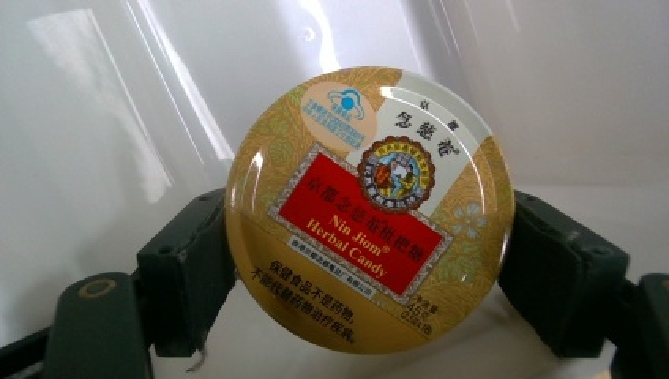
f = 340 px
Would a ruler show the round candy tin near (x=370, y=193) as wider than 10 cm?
no
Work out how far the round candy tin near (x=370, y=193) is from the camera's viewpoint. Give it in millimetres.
78
